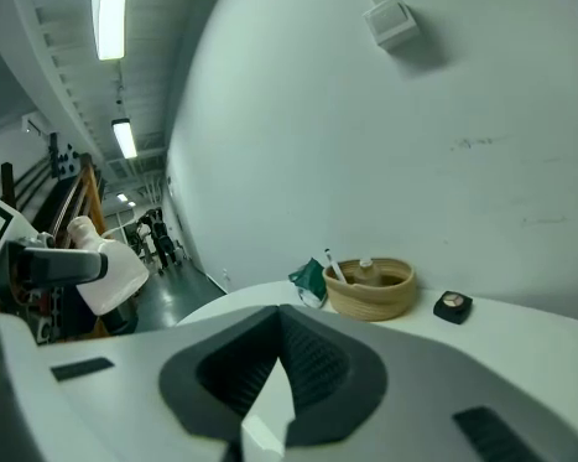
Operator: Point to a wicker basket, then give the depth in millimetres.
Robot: (x=373, y=290), 358 mm
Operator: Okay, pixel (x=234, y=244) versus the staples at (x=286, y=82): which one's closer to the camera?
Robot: I can't see the staples here.
